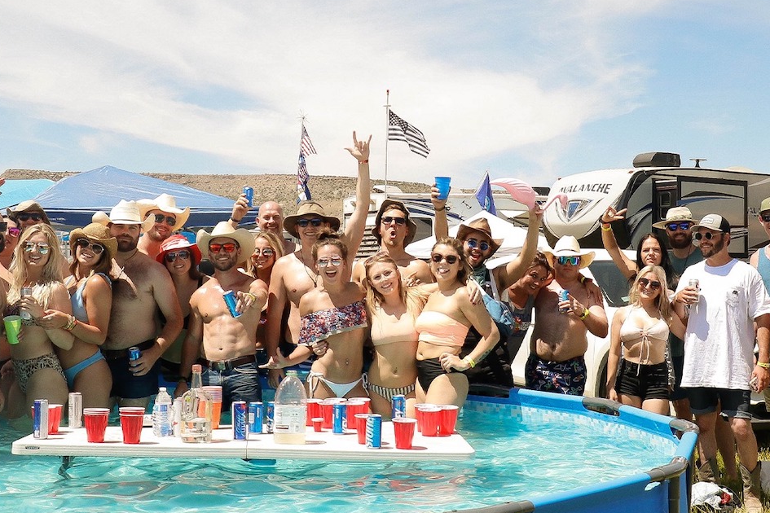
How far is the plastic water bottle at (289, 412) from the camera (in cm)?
447.7
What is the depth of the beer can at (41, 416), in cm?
450.4
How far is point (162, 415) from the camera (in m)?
4.61
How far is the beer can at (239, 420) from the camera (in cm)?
458.2
